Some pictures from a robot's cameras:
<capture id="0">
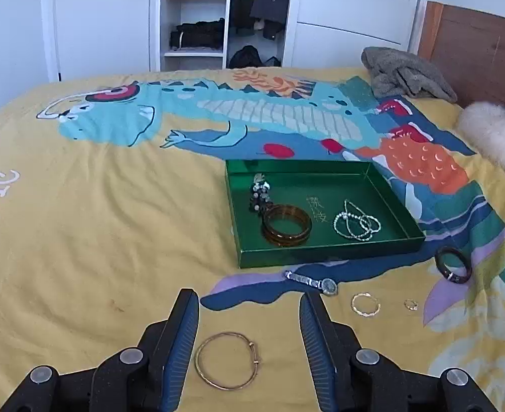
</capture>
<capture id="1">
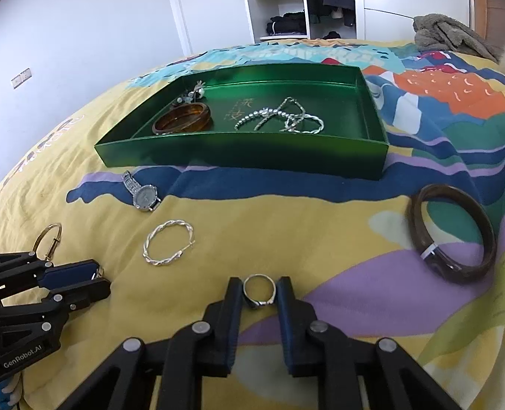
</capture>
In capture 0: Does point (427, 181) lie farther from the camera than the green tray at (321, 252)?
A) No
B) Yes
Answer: B)
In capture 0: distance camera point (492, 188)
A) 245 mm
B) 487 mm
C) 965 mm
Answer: B)
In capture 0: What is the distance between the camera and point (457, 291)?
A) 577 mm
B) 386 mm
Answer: B)
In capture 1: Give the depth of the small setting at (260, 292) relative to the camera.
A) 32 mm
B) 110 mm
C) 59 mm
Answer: B)
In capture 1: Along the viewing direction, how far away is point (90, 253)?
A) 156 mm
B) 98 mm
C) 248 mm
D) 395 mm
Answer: A)
